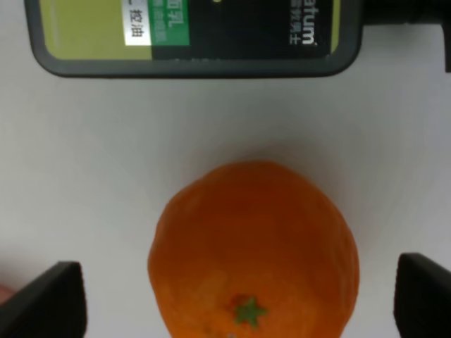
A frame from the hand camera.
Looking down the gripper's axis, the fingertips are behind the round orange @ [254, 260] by 1.7 cm.
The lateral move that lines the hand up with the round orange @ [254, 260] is 0.5 cm right.
